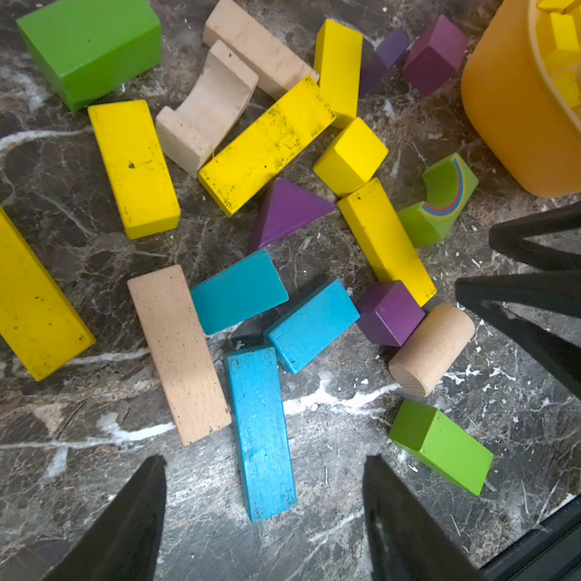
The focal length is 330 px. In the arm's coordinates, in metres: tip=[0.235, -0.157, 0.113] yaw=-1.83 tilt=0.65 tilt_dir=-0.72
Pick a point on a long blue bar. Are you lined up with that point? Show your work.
Long blue bar: pixel (258, 427)
Spot straight below the gripper: (211, 404)
Offset right in the image ≈ 0.027 m
Offset up in the image ≈ -0.015 m
Image right, in the arm's axes = (cos(yaw), sin(yaw)) = (cos(-1.83), sin(-1.83)) = (-0.256, -0.967)
Image up, in the arm's axes = (-sin(yaw), cos(yaw)) = (0.967, -0.256)
Move = offset right · image right + offset up · image up = 0.027 · (-0.256, -0.967) + (-0.015) · (0.967, -0.256) = (-0.021, -0.022) m
Target = tip + move = (0.235, -0.157) + (-0.021, -0.022) = (0.214, -0.179) m
Distance to move = √((-0.021)² + (-0.022)²) = 0.030 m
Lined up (within 0.02 m)? 0.030 ≥ 0.02, so no
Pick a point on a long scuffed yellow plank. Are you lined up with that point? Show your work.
Long scuffed yellow plank: pixel (0, 279)
Spot straight below the gripper: (211, 404)
Offset right in the image ≈ -0.101 m
Offset up in the image ≈ 0.060 m
Image right, in the arm's axes = (cos(yaw), sin(yaw)) = (cos(-1.83), sin(-1.83)) = (-0.256, -0.967)
Image up, in the arm's axes = (-sin(yaw), cos(yaw)) = (0.967, -0.256)
Move = offset right · image right + offset up · image up = -0.101 · (-0.256, -0.967) + 0.060 · (0.967, -0.256) = (0.084, 0.082) m
Target = tip + move = (0.235, -0.157) + (0.084, 0.082) = (0.319, -0.075) m
Distance to move = √(0.084² + 0.082²) = 0.117 m
Lined up (within 0.02 m)? 0.117 ≥ 0.02, so no
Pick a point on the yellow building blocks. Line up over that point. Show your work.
Yellow building blocks: pixel (266, 145)
Spot straight below the gripper: (211, 404)
Offset right in the image ≈ 0.029 m
Offset up in the image ≈ 0.140 m
Image right, in the arm's axes = (cos(yaw), sin(yaw)) = (cos(-1.83), sin(-1.83)) = (-0.256, -0.967)
Image up, in the arm's axes = (-sin(yaw), cos(yaw)) = (0.967, -0.256)
Move = offset right · image right + offset up · image up = 0.029 · (-0.256, -0.967) + 0.140 · (0.967, -0.256) = (0.128, -0.064) m
Target = tip + move = (0.235, -0.157) + (0.128, -0.064) = (0.363, -0.221) m
Distance to move = √(0.128² + (-0.064)²) = 0.143 m
Lined up already (within 0.02 m)? 0.143 ≥ 0.02, so no
